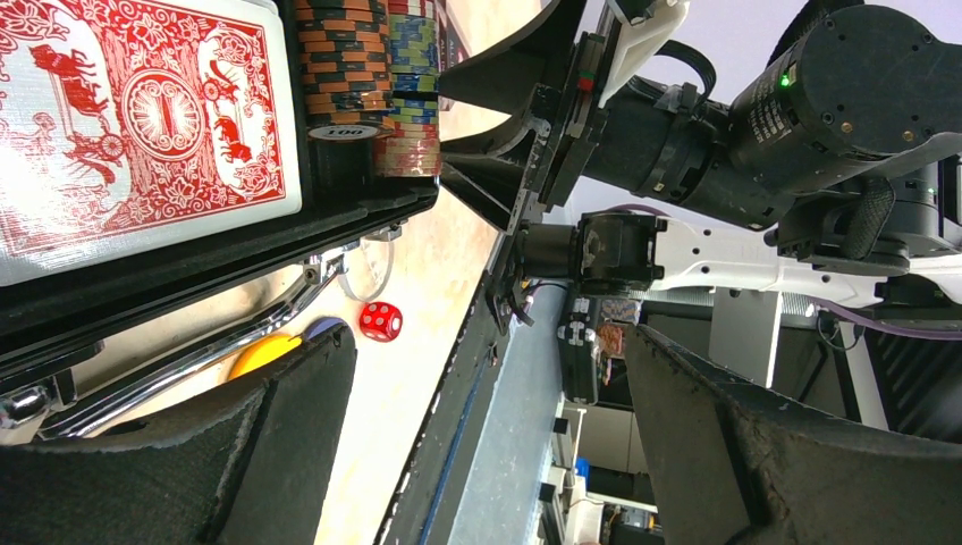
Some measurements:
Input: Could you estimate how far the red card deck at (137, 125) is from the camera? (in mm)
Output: 114
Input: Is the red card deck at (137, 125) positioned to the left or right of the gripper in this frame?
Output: left
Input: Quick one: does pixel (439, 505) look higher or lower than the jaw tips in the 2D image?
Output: Lower
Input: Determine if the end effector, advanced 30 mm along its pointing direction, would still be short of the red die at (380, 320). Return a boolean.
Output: True
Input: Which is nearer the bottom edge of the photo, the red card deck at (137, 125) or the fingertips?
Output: The fingertips
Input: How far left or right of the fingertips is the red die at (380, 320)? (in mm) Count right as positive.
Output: -60
